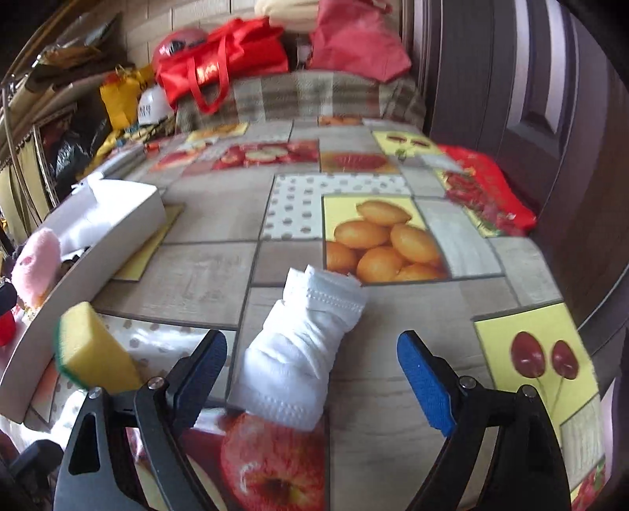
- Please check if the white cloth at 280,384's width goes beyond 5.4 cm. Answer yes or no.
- No
